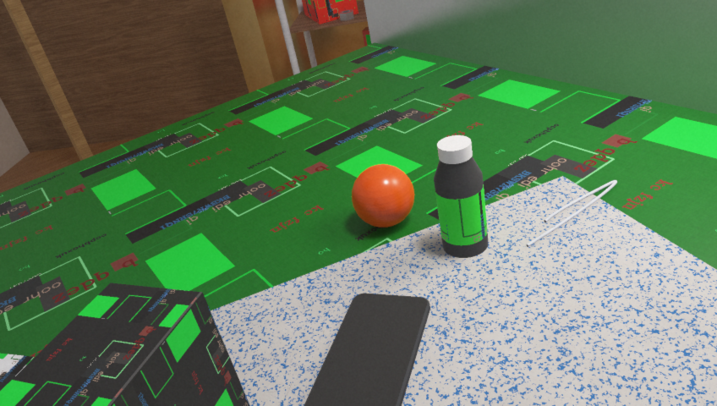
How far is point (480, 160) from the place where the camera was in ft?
2.350

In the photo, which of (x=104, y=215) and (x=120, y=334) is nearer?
(x=120, y=334)

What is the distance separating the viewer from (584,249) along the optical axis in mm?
538

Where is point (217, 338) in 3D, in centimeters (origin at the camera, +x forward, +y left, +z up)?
(32.9, 7.9, -7.6)

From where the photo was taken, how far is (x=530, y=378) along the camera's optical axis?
1.402ft

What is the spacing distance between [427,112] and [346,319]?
1.458ft

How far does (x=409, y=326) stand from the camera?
1.590 feet

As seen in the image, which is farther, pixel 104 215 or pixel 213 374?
pixel 104 215

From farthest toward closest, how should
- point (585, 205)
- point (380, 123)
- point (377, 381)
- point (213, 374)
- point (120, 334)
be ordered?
1. point (380, 123)
2. point (585, 205)
3. point (377, 381)
4. point (213, 374)
5. point (120, 334)

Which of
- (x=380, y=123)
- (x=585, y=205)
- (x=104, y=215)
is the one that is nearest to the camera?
(x=585, y=205)

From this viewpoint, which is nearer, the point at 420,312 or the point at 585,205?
the point at 420,312

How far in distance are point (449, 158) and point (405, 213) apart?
10.9 cm

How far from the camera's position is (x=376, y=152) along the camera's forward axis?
0.787 meters

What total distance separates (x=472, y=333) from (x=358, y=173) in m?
0.319

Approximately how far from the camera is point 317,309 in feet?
1.758

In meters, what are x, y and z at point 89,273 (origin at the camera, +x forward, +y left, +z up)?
(0.663, 0.305, -0.080)

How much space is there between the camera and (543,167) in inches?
26.60

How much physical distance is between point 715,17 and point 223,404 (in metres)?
0.662

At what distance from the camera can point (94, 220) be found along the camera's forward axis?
0.772 m

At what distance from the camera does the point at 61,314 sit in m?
0.606

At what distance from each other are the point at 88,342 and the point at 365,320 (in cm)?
25.1

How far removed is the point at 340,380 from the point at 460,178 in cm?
20.2

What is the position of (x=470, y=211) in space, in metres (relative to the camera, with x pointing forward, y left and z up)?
(0.533, -0.102, -0.008)
